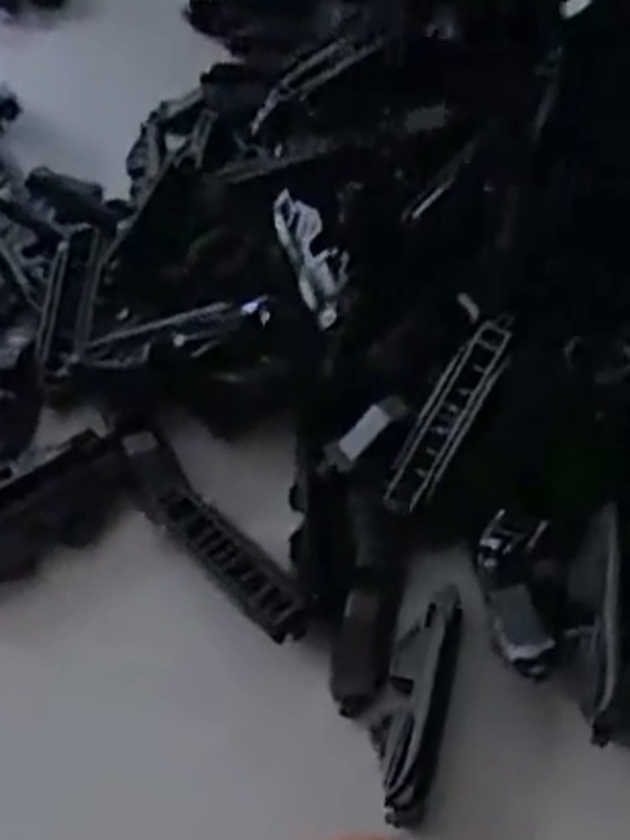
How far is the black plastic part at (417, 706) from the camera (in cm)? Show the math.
Endpoints: (448, 584), (397, 827)
Physical span ≈ 8.0 cm
Apparent span = √((448 - 397)² + (827 - 584)²) = 248 px
Focal length ≈ 1150 px
Depth = focal length × physical span / apparent span = 1150 × 8.0 / 248 = 37.1 cm
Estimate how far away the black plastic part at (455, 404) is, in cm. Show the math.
Endpoints: (505, 317), (392, 510)
Physical span ≈ 7.9 cm
Apparent span = √((505 - 392)² + (510 - 317)²) = 224 px
Depth = focal length × physical span / apparent span = 1150 × 7.9 / 224 = 40.6 cm
